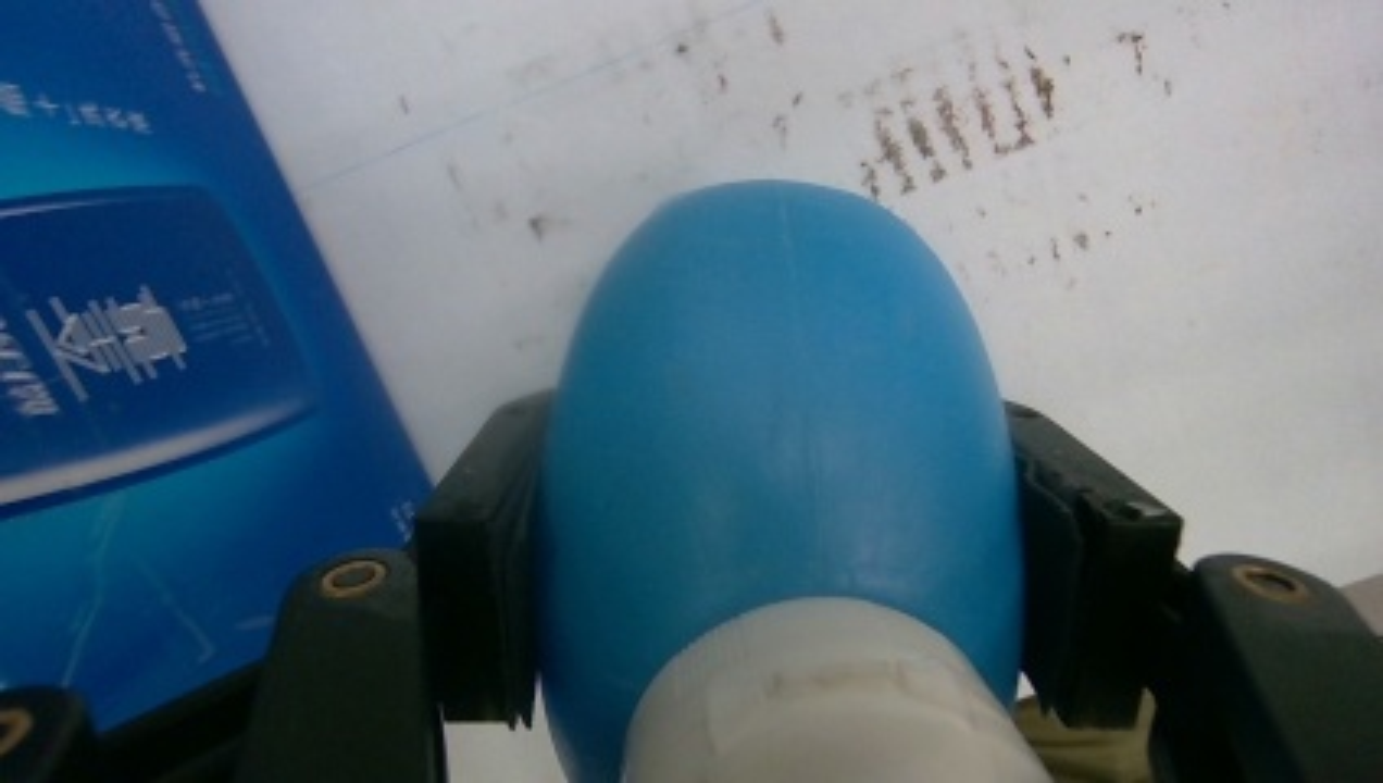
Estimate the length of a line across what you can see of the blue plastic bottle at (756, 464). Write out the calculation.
Physical size ≈ 5.9 cm
Edge pixels: (546, 508), (1003, 414)
Size in the image = √((1003 - 546)² + (508 - 414)²) = 467 px
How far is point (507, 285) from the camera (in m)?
0.252
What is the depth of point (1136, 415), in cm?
27.7
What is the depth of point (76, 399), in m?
0.133
